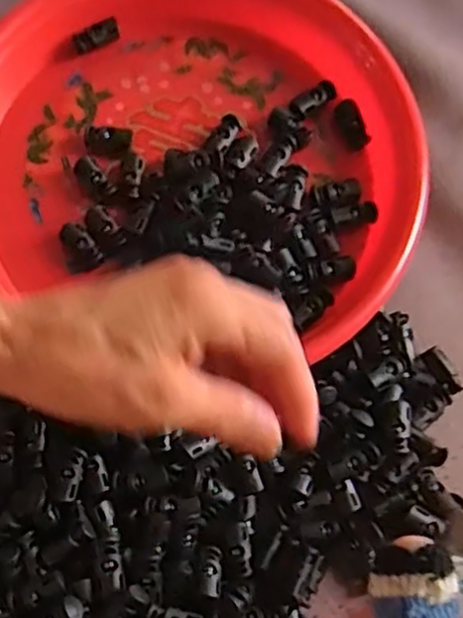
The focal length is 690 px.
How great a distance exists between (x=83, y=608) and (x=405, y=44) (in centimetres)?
36.2

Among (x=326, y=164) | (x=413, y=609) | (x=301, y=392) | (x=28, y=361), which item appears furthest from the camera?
(x=326, y=164)

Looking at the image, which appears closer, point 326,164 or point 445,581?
point 445,581

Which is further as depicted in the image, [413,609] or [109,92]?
[109,92]

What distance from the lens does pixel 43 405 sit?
240 mm

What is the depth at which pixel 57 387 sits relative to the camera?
0.23 m

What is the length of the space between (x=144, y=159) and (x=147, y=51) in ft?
0.25

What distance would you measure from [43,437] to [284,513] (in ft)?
0.42

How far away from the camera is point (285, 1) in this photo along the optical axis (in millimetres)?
428

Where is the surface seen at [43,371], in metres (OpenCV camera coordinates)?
(-0.065, 0.022, 0.232)

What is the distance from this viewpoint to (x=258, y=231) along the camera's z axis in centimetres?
38.9

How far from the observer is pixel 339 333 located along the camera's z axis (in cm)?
35.7

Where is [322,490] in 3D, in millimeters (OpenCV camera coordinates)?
(46, 93, 344)

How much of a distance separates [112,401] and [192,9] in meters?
0.29

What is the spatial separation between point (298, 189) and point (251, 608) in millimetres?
226

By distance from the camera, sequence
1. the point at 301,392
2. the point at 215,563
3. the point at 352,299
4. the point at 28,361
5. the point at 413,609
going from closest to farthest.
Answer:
the point at 413,609 < the point at 28,361 < the point at 301,392 < the point at 215,563 < the point at 352,299

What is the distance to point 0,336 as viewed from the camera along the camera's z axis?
0.23 meters

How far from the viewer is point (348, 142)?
429 millimetres

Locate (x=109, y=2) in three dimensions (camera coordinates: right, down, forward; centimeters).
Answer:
(-7.3, -17.3, 43.0)

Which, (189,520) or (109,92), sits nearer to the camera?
(189,520)

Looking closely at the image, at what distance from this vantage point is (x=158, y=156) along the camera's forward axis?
1.349 feet

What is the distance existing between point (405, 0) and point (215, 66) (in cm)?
11.7

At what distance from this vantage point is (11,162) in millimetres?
398
